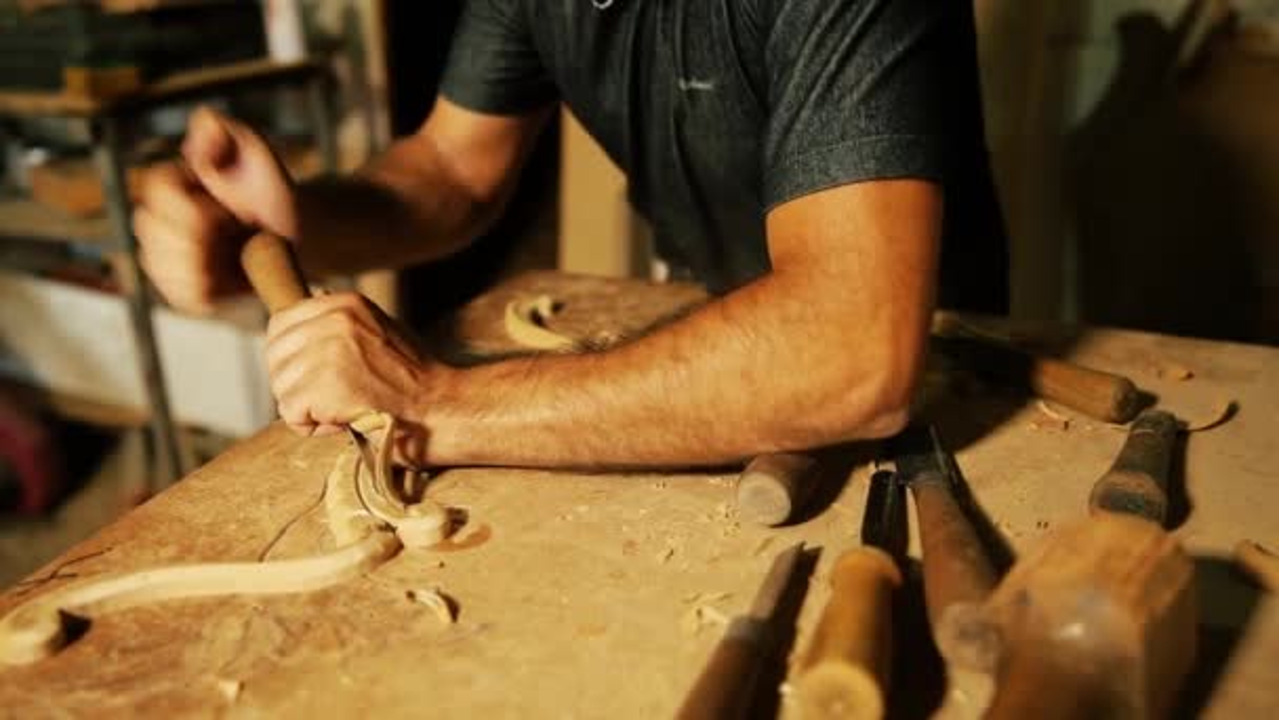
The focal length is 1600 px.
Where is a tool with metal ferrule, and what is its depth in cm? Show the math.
Pixel: (287, 293)
Edges: (255, 236), (400, 510)
Span in pixels = sqrt((400 - 255)**2 + (510 - 236)**2) = 310 px
True span ~ 19.3 cm
Depth = focal length * true span / span in pixels = 1600 * 19.3 / 310 = 99.6 cm
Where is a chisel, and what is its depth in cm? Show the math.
Pixel: (1139, 470)
Edges: (1122, 512), (1166, 413)
Span in pixels = sqrt((1166 - 1122)**2 + (512 - 413)**2) = 108 px
True span ~ 6.3 cm
Depth = focal length * true span / span in pixels = 1600 * 6.3 / 108 = 93.3 cm
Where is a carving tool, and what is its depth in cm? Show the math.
Pixel: (949, 571)
Edges: (918, 426), (979, 712)
Span in pixels = sqrt((979 - 918)**2 + (712 - 426)**2) = 292 px
True span ~ 14.9 cm
Depth = focal length * true span / span in pixels = 1600 * 14.9 / 292 = 81.6 cm
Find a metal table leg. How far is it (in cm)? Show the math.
Pixel: (137, 304)
Edges: (104, 118), (171, 481)
Span in pixels = sqrt((171 - 104)**2 + (481 - 118)**2) = 369 px
True span ~ 38.1 cm
Depth = focal length * true span / span in pixels = 1600 * 38.1 / 369 = 165.2 cm
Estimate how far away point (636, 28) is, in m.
1.191
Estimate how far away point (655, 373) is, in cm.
94.3
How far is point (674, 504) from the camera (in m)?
0.940
